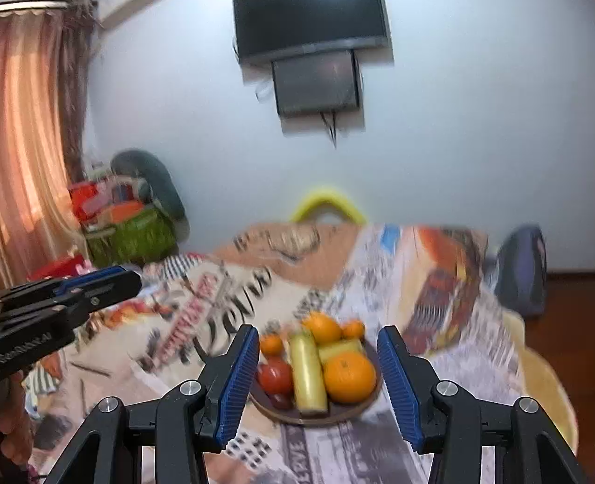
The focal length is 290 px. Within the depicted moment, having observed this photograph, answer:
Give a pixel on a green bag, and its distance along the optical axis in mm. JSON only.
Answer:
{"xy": [130, 234], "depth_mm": 1430}

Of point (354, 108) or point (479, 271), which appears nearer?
point (479, 271)

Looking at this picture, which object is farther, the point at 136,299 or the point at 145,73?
the point at 145,73

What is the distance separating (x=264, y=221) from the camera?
1.621 meters

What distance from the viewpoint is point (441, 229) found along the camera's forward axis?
66.6 centimetres

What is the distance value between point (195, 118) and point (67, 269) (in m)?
1.054

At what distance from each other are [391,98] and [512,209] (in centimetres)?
84.9

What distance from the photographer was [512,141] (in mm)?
1075

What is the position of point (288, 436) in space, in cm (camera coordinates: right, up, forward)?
(-1.4, -22.8, 28.6)

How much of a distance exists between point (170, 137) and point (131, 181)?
0.353 m

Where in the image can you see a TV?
[310, 11]

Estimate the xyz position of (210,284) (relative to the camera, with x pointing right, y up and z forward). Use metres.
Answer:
(-0.195, -0.091, 0.620)

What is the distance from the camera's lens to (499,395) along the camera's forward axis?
27.1cm

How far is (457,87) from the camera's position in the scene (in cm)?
107.1

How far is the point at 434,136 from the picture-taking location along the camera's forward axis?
3.946 feet

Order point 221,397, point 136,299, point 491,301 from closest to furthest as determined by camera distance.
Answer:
1. point 221,397
2. point 491,301
3. point 136,299

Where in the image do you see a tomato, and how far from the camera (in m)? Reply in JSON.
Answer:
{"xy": [275, 375], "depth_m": 0.332}

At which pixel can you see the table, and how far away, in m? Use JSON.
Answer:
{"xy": [418, 281], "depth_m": 0.517}

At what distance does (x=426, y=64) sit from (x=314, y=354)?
4.445ft

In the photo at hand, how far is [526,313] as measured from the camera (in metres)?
1.023

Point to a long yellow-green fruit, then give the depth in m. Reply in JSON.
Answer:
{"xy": [307, 375], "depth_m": 0.319}

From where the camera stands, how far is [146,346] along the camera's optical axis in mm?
448
